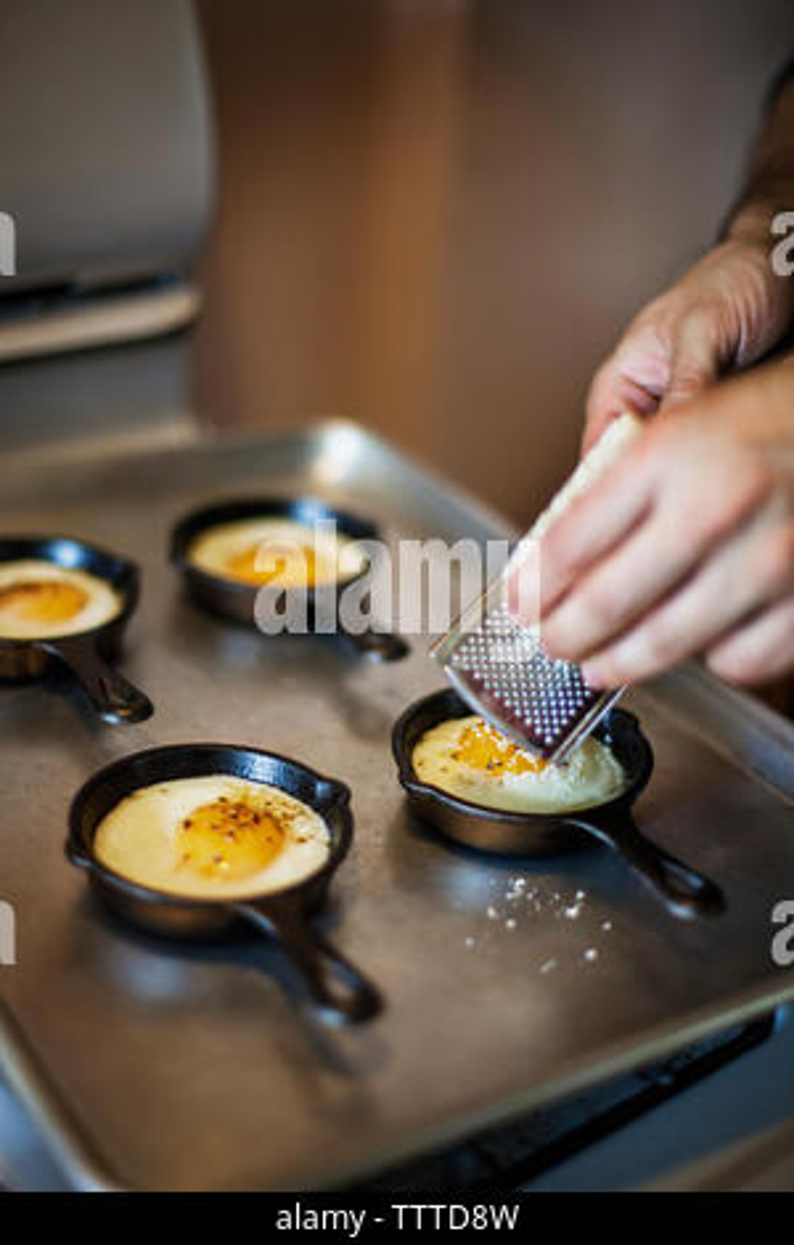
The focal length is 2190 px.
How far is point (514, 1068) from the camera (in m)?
0.702
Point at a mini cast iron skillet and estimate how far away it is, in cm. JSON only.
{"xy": [565, 825], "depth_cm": 77.8}
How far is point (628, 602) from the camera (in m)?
0.701
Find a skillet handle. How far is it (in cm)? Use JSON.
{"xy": [316, 962], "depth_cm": 70.7}
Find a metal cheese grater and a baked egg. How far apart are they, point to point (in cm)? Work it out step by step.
Metal cheese grater: pixel (520, 655), depth ≈ 81.2 cm
Baked egg: pixel (213, 838), depth ≈ 77.3 cm
Gap in the image plane ≈ 12.7 cm
Depth gap = 81.2 - 77.3 = 3.9 cm
Total distance = sqrt(gap in the image plane^2 + depth gap^2) = sqrt(12.7^2 + 3.9^2) = 13.3 cm
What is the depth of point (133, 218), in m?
1.097
